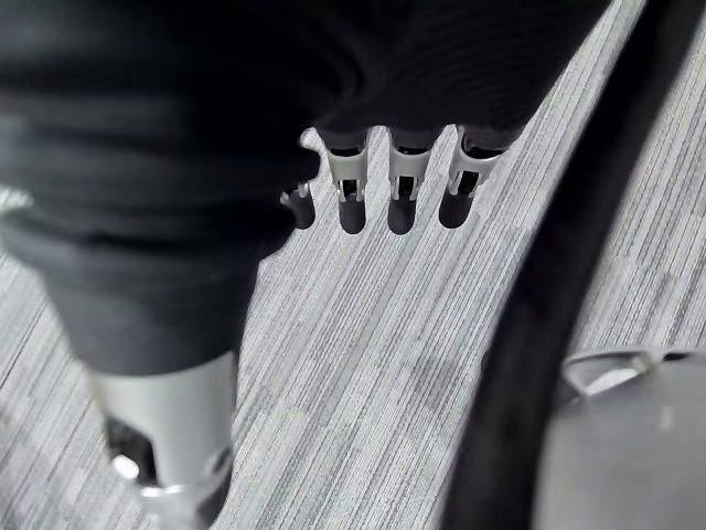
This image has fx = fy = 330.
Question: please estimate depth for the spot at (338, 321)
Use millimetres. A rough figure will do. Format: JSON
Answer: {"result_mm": 627}

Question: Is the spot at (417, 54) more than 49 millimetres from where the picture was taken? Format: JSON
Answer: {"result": true}

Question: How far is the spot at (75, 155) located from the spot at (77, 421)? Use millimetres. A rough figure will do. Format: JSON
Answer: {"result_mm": 940}

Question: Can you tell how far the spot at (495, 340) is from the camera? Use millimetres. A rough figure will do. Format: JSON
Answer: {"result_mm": 542}

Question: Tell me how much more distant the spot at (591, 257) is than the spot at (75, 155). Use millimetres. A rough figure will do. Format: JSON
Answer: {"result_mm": 491}

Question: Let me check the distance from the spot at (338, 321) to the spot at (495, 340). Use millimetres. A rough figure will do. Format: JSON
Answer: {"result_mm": 272}

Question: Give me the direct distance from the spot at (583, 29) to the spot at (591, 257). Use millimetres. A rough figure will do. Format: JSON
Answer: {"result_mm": 590}

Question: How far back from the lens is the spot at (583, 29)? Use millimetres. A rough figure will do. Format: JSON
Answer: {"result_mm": 64}

